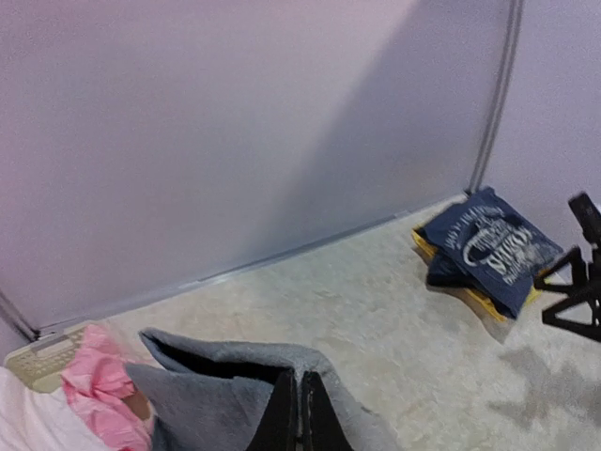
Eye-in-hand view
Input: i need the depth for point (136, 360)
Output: Approximately 18.4 inches.
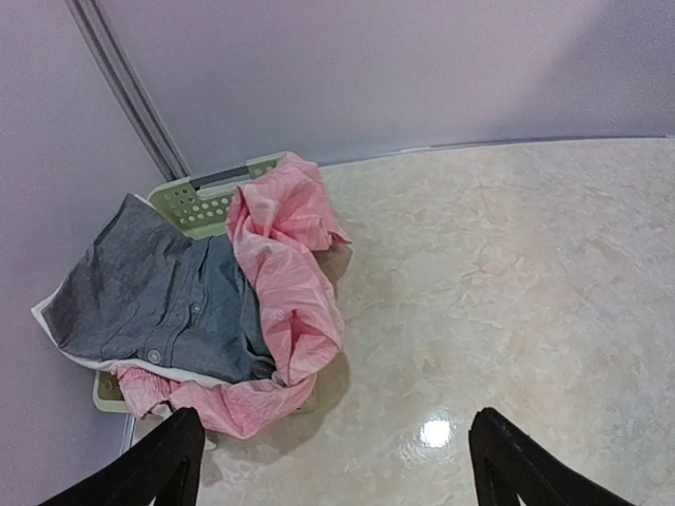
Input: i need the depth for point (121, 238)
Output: Approximately 13.6 inches.
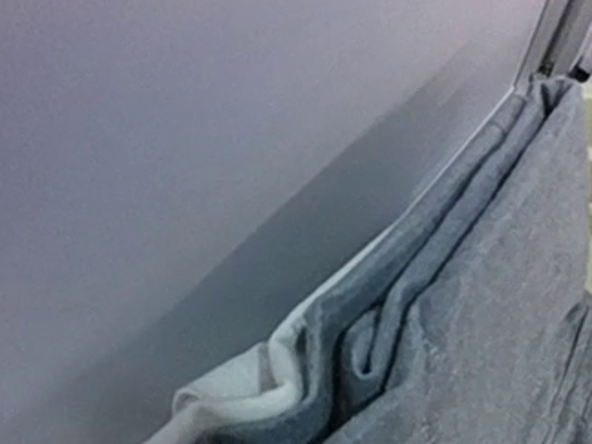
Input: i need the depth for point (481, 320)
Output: Approximately 6.2 inches.
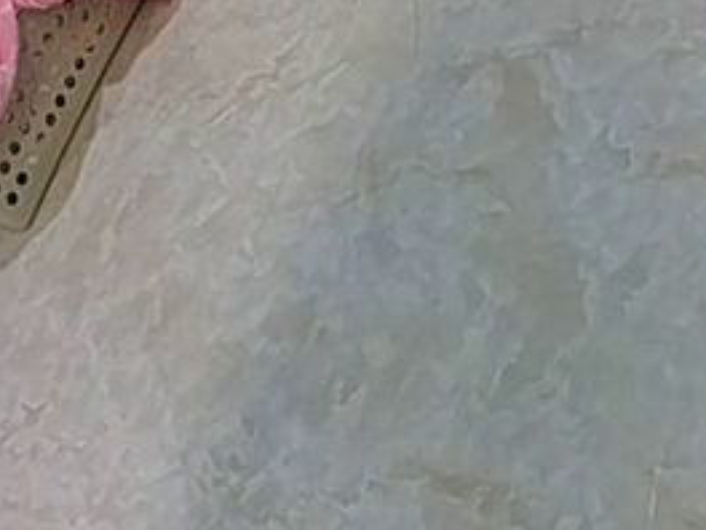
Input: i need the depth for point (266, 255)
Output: Approximately 17.4 inches.
